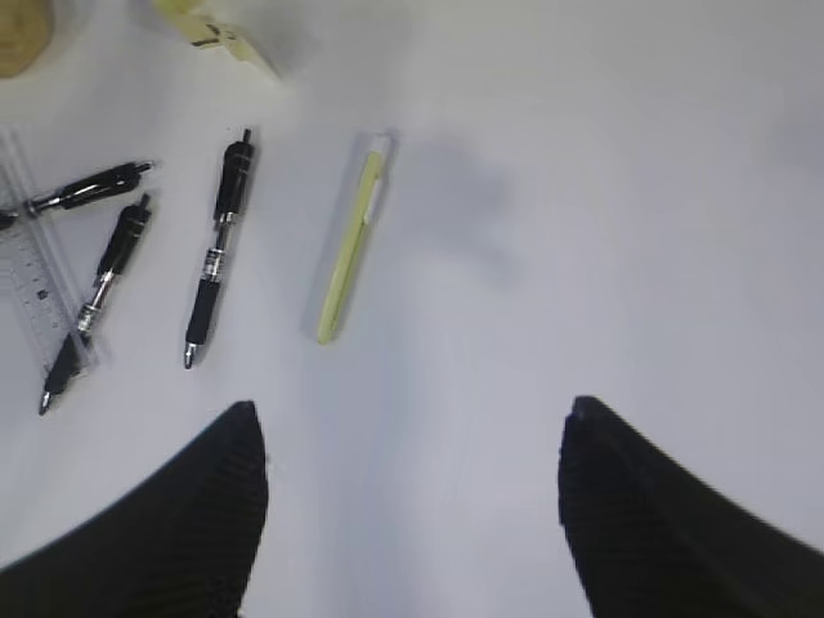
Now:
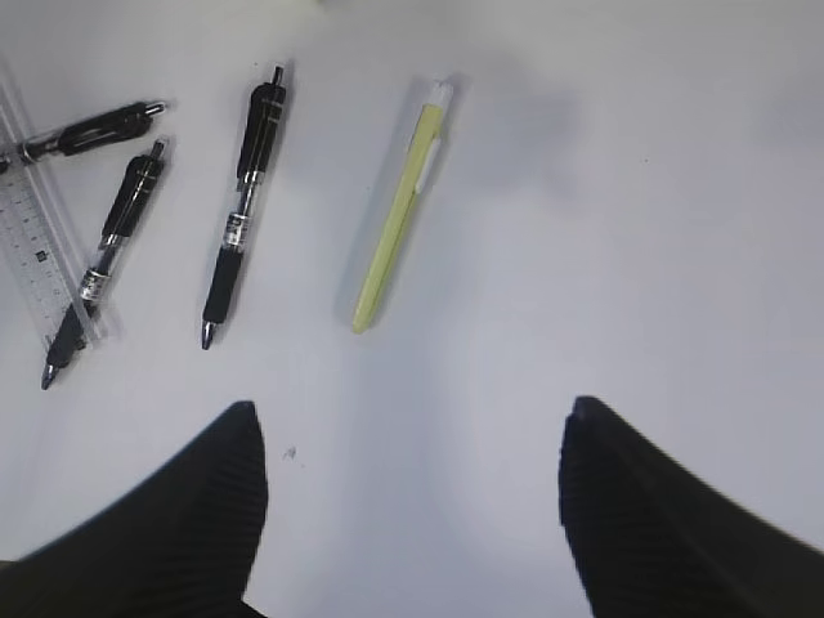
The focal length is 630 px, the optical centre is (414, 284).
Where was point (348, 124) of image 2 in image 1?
[306, 172]
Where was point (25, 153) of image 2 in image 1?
[30, 209]
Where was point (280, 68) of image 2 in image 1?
[248, 130]
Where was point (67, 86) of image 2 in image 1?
[68, 153]
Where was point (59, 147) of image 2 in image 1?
[60, 202]
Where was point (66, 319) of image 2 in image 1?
[63, 349]
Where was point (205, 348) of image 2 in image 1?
[187, 367]
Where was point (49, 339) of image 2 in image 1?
[47, 368]
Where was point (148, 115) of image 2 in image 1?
[137, 172]
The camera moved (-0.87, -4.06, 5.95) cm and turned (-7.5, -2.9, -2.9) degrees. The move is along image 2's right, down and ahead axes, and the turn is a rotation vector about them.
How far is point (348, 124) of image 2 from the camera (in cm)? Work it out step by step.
In image 1: (306, 172)
Lens distortion: small
With the camera's turn undone = (306, 172) rotated by (7.5, 2.9, 2.9) degrees = (344, 81)
Disparity in y = 81 - 124 = -43 px
Pixels from centre = 81 - 284 = -203 px
Depth = (focal length * move down - pixels from centre * move ahead) / disparity = (630 * (-4.06) - (-203) * 5.95) / (-43) = (-2557.8 - (-1207.85)) / (-43) = -1349.95 / (-43) = 31.4 cm
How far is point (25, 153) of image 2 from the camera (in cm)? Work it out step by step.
In image 1: (30, 209)
Lens distortion: small
With the camera's turn undone = (30, 209) rotated by (7.5, 2.9, 2.9) degrees = (69, 108)
Disparity in y = 108 - 153 = -45 px
Pixels from centre = 108 - 284 = -176 px
Depth = (focal length * move down - pixels from centre * move ahead) / disparity = (630 * (-4.06) - (-176) * 5.95) / (-45) = (-2557.8 - (-1047.2)) / (-45) = -1510.6 / (-45) = 33.6 cm
